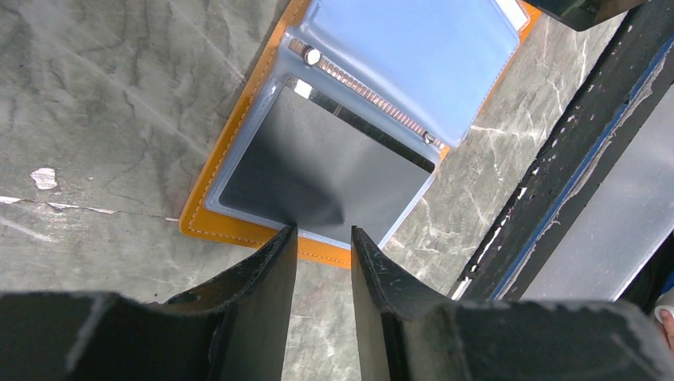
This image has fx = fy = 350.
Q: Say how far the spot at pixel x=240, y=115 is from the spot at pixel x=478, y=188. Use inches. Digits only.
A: 6.5
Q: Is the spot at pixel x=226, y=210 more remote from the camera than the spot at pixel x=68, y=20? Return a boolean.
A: true
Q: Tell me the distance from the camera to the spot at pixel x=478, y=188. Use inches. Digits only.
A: 8.8
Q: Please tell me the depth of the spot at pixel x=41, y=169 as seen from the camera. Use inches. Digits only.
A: 4.0
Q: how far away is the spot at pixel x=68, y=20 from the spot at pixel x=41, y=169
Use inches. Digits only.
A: 1.7
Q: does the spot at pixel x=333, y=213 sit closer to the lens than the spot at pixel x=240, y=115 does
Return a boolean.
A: false
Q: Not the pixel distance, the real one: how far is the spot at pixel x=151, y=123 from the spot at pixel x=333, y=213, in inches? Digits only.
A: 3.1
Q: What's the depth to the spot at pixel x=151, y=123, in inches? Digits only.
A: 4.3
